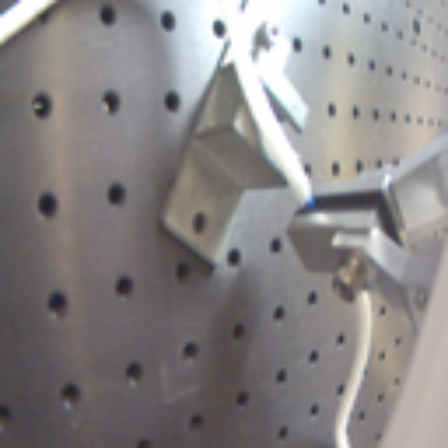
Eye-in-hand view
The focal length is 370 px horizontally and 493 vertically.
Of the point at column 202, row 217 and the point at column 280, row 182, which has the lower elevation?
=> The point at column 202, row 217.
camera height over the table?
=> About 12.1 cm.
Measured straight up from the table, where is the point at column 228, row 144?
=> About 1.8 cm.
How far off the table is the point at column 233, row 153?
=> About 1.7 cm.
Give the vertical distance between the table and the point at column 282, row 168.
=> About 3.2 cm.
